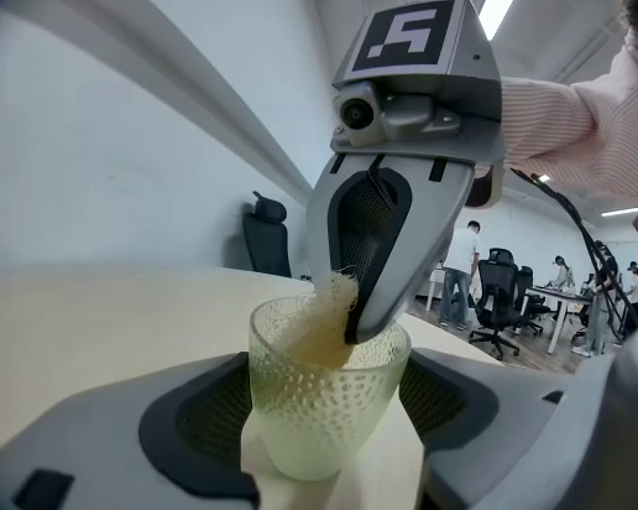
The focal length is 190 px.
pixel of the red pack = not found
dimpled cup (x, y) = 319,378
